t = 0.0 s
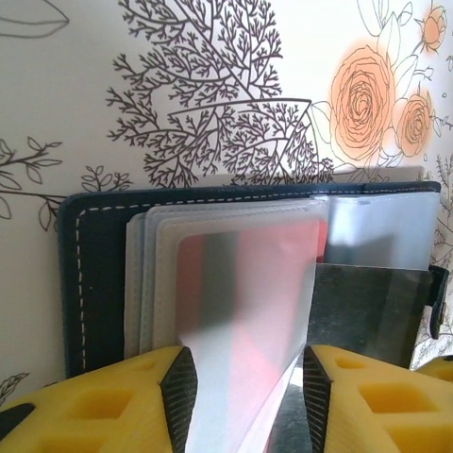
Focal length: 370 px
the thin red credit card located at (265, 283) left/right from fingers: right by 0.2 in
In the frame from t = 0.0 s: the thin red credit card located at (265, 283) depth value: 4.3 in
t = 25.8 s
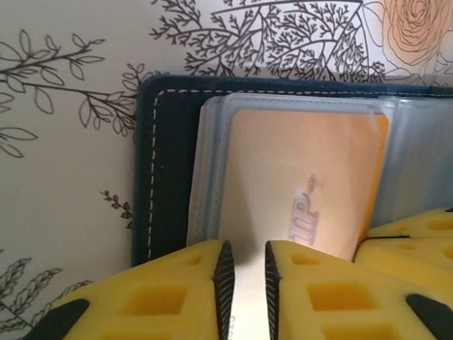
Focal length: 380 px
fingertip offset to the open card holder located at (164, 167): left by 0.7 in, up by 1.0 in and forward by 0.1 in
